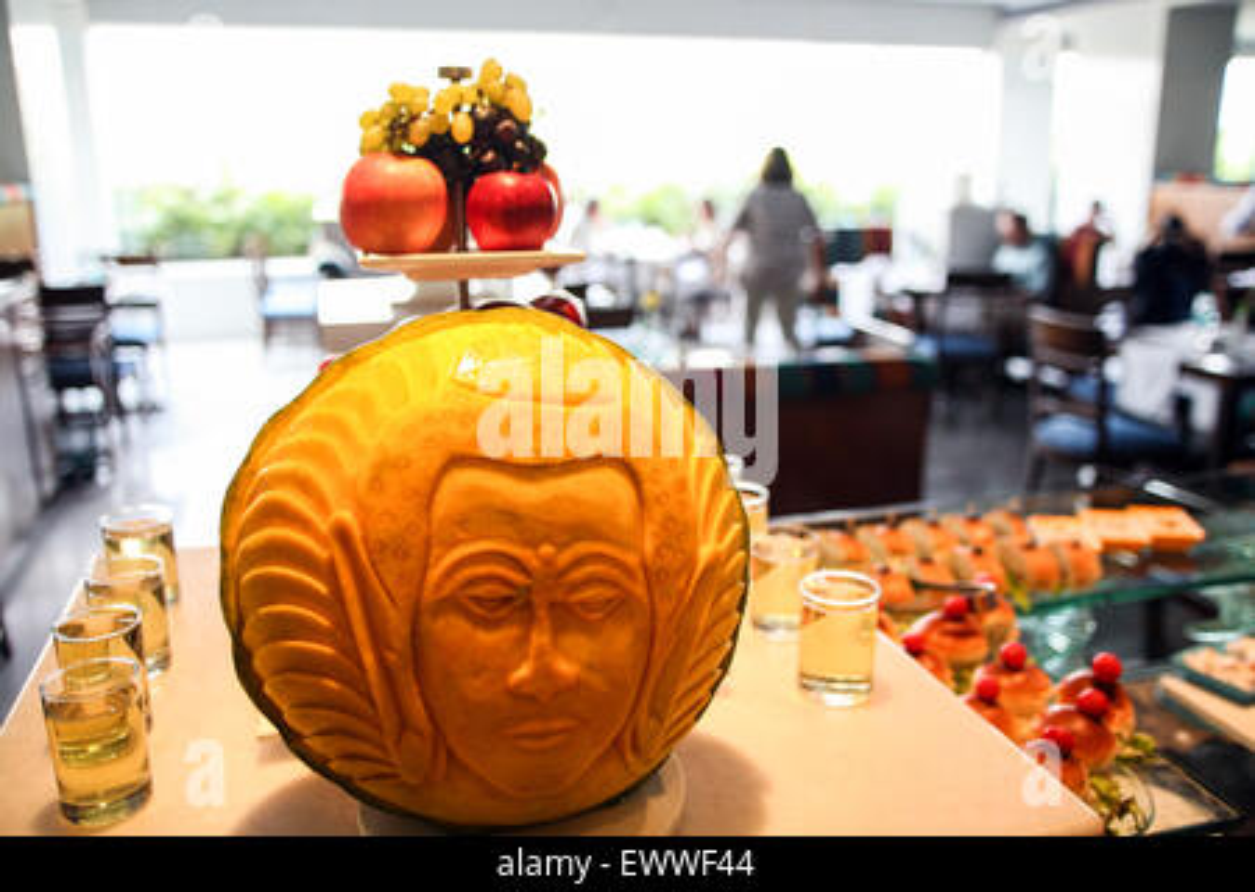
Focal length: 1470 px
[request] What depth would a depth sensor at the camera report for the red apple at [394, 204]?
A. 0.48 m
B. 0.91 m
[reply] B
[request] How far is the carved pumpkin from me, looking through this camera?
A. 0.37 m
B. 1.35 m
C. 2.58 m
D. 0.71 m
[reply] D
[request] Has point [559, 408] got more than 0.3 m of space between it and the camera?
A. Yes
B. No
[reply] A
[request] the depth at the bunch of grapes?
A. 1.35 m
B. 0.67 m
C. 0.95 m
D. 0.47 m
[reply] C
